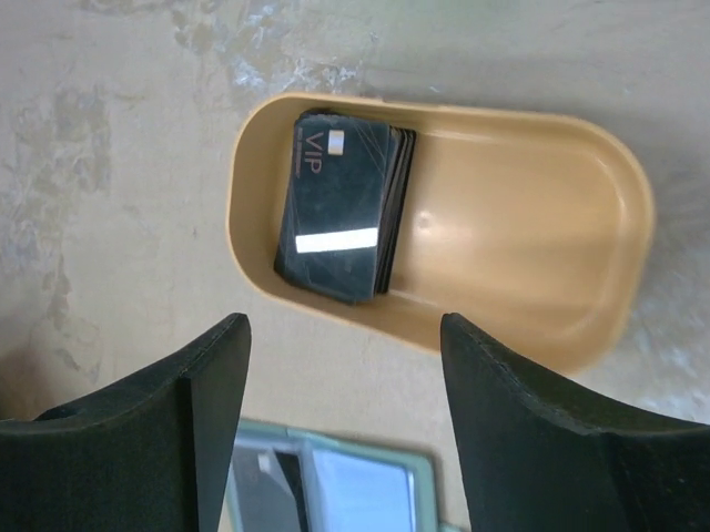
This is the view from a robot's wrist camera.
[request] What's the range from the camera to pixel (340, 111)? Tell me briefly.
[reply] Roughly 9.0 in.
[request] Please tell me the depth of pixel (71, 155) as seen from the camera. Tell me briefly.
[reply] Approximately 15.2 in.
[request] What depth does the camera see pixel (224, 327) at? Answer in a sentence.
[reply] I'd estimate 5.1 in.
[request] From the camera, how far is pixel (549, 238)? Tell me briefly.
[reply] Depth: 8.4 in.
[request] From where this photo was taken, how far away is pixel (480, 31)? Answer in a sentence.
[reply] I'd estimate 8.6 in.
